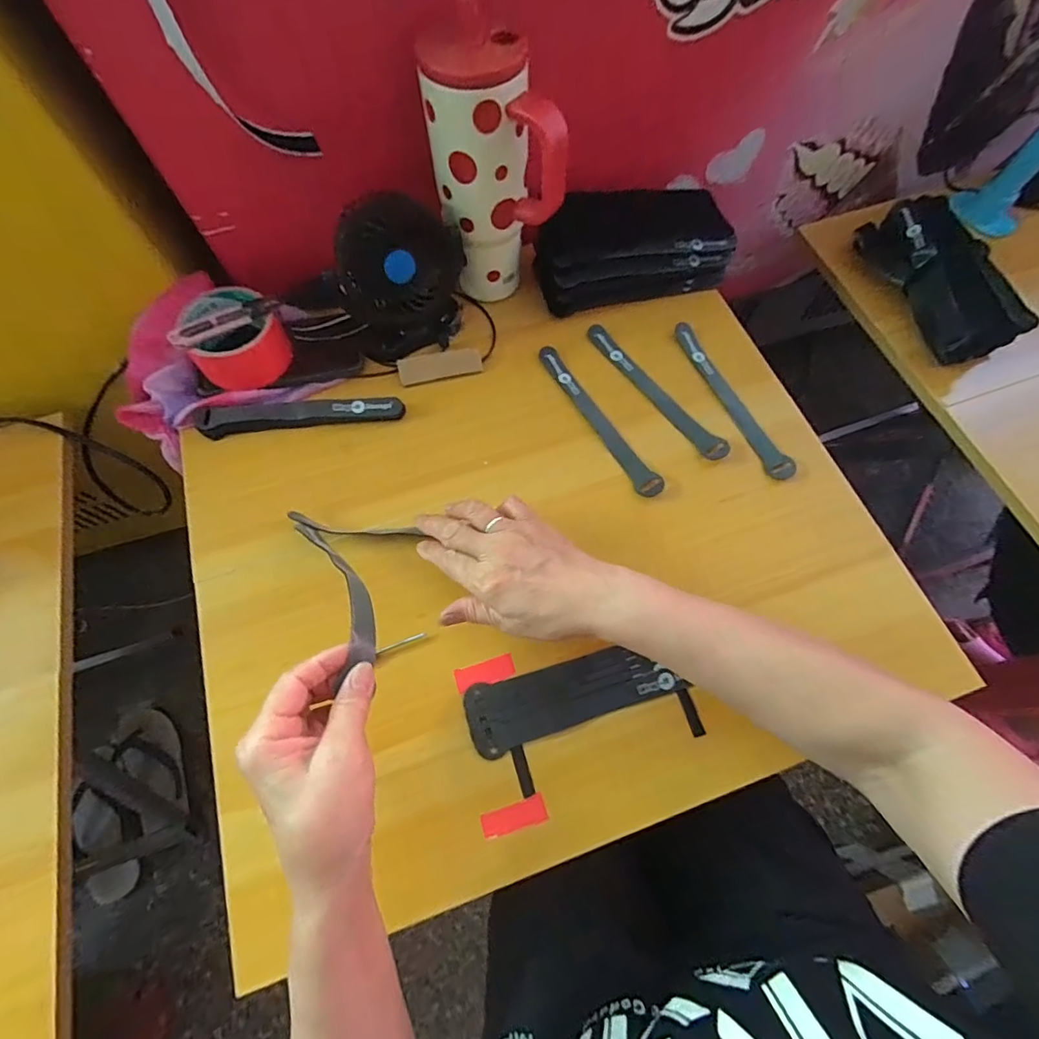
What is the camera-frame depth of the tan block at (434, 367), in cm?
50.7
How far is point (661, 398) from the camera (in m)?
0.494
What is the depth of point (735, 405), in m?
0.487
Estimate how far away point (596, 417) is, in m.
0.477
